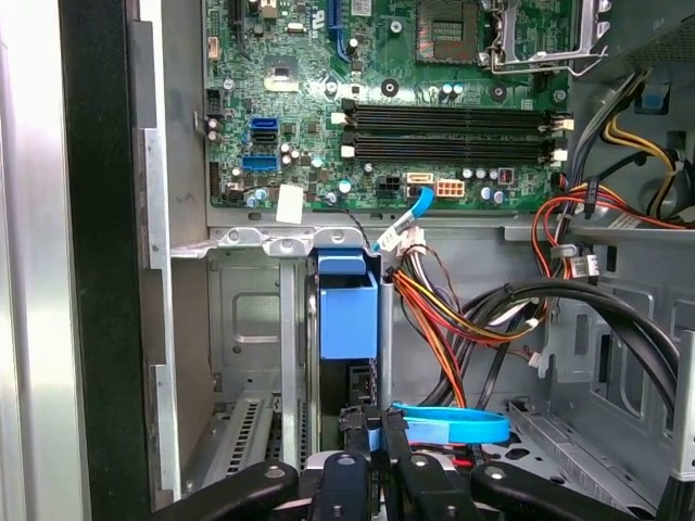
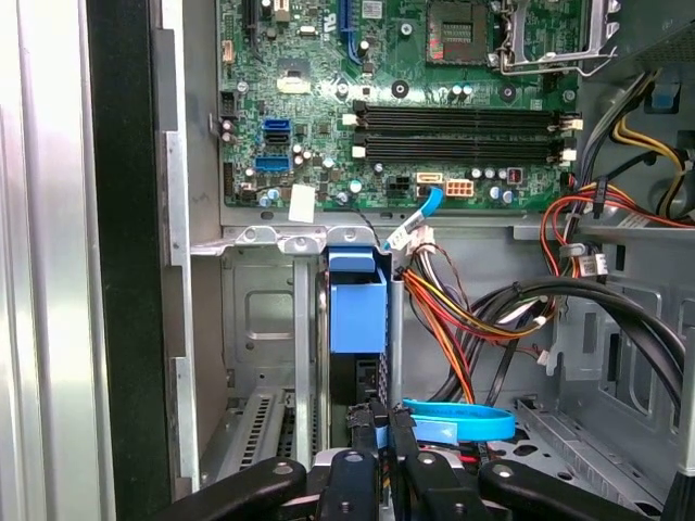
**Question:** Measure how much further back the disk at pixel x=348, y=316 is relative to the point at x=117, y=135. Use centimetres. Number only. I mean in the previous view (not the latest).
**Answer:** 2.8

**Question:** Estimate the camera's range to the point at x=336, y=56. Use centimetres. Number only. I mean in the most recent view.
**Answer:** 29.2

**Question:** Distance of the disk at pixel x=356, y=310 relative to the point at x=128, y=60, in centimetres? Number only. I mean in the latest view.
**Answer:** 11.4

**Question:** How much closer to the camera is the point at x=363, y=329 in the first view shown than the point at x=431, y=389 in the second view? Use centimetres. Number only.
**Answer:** 17.4

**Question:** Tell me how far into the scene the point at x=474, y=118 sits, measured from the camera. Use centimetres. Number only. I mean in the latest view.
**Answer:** 29.7

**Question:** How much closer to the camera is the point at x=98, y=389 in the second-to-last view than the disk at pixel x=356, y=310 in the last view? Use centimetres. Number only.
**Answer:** 2.7

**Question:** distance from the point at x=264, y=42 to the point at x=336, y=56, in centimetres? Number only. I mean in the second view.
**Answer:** 4.9

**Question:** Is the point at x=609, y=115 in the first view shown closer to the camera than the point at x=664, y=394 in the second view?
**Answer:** no

